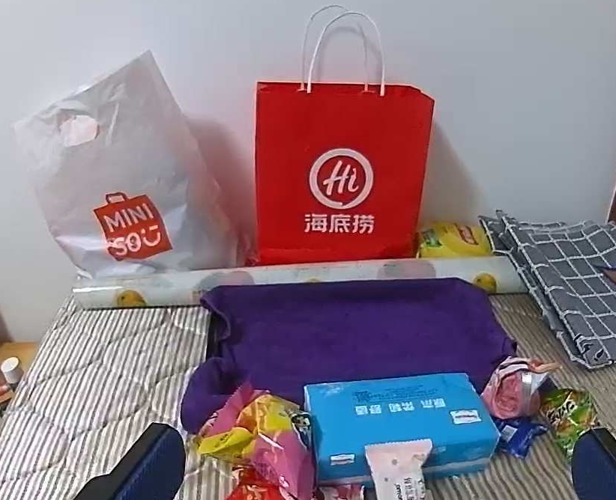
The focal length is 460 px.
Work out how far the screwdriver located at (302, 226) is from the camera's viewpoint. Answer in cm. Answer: I can't spot any screwdriver.
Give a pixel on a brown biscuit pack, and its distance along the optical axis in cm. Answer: This photo doesn't show any brown biscuit pack.
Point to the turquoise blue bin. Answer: I can't spot any turquoise blue bin.
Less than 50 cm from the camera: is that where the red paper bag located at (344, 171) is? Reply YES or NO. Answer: NO
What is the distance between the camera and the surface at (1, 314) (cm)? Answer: about 78.2 cm
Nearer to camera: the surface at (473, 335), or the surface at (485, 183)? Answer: the surface at (473, 335)
